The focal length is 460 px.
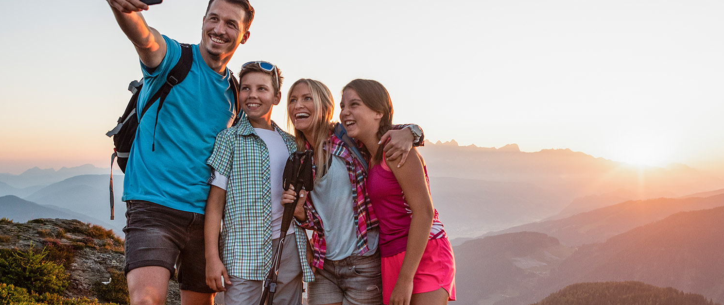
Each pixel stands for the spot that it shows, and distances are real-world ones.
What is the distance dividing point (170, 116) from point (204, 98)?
0.29m

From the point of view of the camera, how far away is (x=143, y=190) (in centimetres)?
305

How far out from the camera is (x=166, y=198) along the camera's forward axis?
3068mm

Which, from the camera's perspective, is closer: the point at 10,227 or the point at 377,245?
the point at 377,245

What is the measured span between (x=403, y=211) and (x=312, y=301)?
3.25 feet

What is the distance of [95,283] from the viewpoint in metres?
8.82

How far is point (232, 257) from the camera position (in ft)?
10.8

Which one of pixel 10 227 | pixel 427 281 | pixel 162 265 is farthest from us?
pixel 10 227

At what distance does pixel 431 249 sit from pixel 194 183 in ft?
6.05

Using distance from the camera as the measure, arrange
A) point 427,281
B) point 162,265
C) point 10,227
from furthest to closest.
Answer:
point 10,227
point 427,281
point 162,265

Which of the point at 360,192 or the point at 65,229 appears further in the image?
the point at 65,229

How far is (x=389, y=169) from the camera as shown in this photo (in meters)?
3.52

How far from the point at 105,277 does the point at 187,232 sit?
7.56 metres

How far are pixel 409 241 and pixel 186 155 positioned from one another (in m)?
1.71

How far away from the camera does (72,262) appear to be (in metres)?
9.24

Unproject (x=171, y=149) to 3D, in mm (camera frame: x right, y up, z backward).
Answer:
(-1350, 18, -3166)

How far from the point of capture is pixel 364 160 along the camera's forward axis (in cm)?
373

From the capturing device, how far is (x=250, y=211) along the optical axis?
336cm

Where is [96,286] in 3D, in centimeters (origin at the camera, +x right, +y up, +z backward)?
(-526, -266, -875)

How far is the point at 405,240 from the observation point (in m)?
3.54

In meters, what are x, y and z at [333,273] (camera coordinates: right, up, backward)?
(-0.22, -0.93, -3.52)

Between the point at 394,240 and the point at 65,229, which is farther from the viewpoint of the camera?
the point at 65,229

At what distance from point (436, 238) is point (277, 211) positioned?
1.26m
